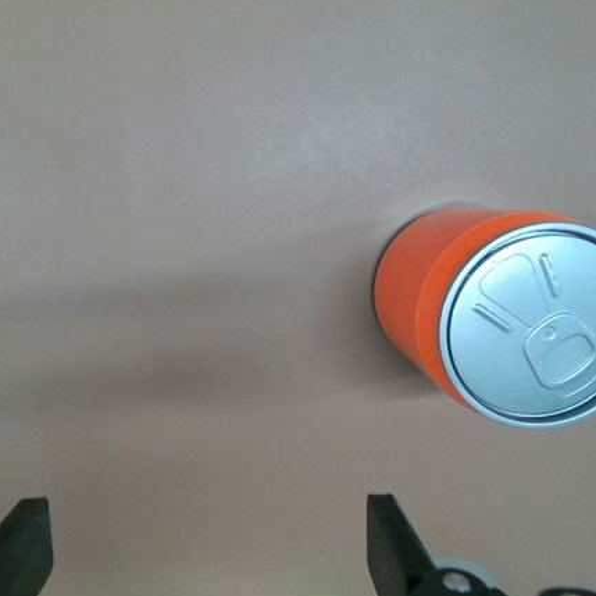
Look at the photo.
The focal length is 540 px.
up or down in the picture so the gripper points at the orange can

Up.

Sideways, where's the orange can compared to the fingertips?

Right 226 mm.

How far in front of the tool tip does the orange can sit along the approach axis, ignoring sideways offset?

252 mm.

